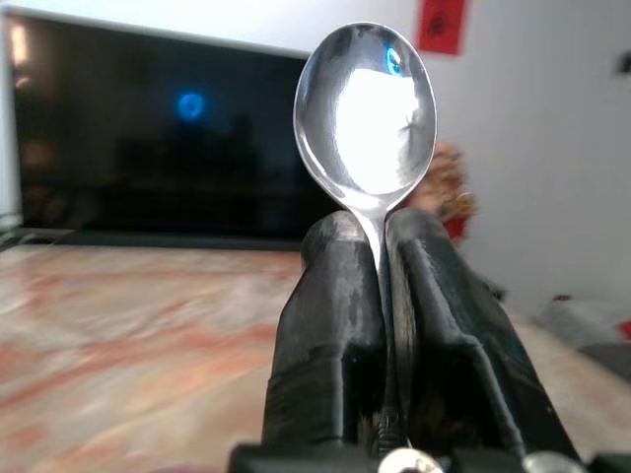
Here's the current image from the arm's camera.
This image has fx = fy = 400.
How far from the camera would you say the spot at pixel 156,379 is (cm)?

The distance from the camera to the spot at pixel 156,379 is 39.5 cm.

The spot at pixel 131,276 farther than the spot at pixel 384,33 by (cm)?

Compared with the spot at pixel 384,33, the spot at pixel 131,276 is farther from the lens by 63.5 cm.

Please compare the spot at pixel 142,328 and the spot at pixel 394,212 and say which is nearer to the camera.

Of the spot at pixel 142,328 and the spot at pixel 394,212, the camera is closer to the spot at pixel 394,212.

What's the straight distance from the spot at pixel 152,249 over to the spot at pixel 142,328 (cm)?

A string stretched from the spot at pixel 152,249 to the spot at pixel 142,328 would measure 40.8 cm.

